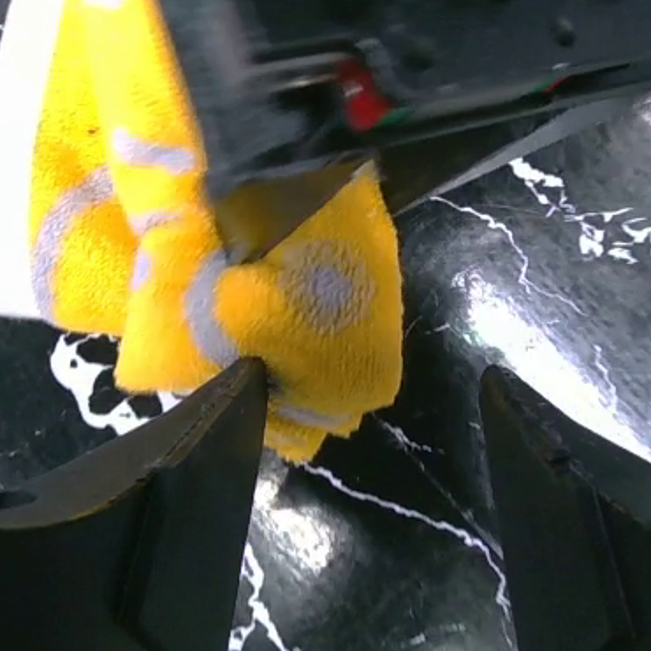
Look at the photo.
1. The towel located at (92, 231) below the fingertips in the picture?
No
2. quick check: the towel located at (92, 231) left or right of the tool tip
Left
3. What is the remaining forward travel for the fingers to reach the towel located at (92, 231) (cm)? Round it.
4 cm
